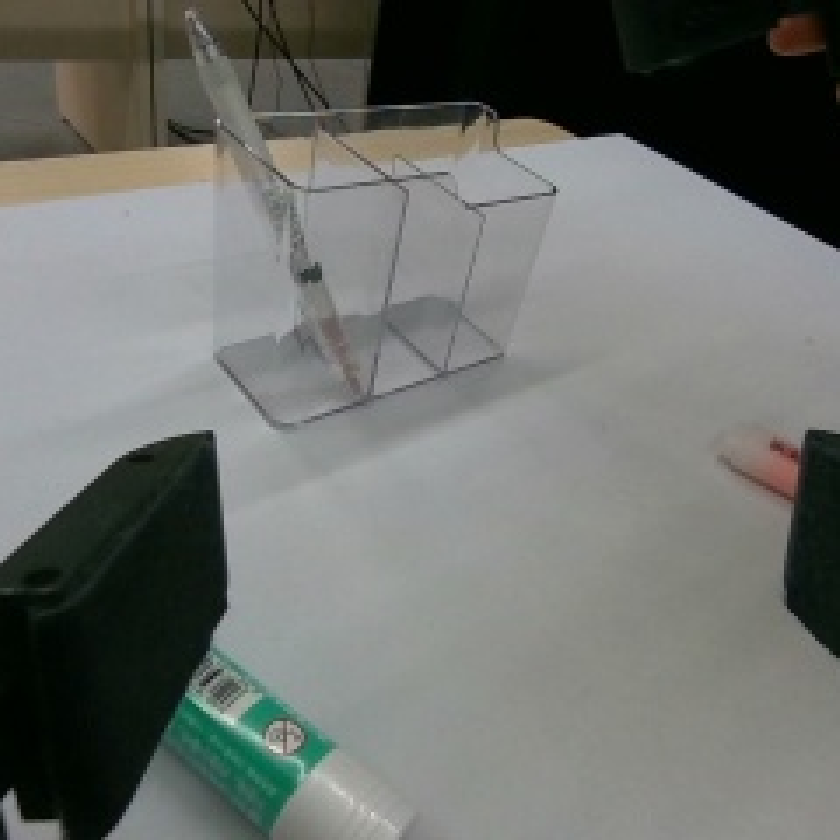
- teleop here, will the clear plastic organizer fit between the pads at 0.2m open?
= Yes
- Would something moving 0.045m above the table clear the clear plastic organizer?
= No
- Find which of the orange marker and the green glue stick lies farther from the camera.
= orange marker
